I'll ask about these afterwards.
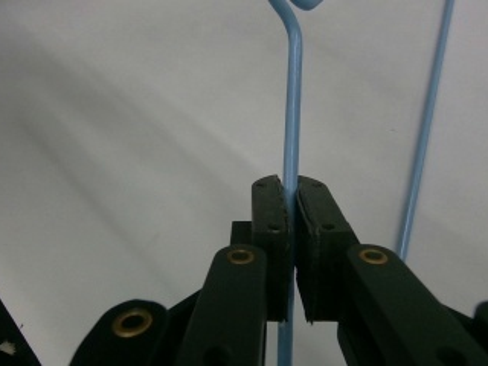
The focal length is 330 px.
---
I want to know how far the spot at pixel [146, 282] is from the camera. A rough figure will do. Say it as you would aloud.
one hundred fifty-five millimetres
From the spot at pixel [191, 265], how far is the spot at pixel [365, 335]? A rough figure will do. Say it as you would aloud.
one hundred five millimetres
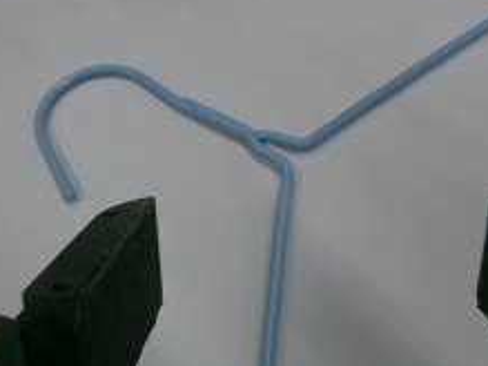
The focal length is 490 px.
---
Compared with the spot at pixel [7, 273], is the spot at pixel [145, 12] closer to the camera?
no
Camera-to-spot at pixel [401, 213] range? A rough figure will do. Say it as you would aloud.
one hundred sixty-one millimetres
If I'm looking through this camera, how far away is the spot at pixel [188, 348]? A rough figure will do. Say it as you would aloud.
one hundred forty-three millimetres
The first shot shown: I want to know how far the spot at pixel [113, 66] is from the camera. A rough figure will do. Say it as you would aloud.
two hundred ten millimetres
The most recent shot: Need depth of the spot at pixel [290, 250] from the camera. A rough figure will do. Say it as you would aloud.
one hundred fifty-seven millimetres
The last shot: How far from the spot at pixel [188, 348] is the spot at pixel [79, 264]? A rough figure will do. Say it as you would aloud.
seventy-nine millimetres
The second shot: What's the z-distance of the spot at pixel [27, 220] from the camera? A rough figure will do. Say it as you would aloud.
one hundred sixty-nine millimetres
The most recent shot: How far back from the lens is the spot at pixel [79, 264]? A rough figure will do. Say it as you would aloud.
seventy-four millimetres
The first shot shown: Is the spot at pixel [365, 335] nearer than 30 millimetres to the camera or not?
no
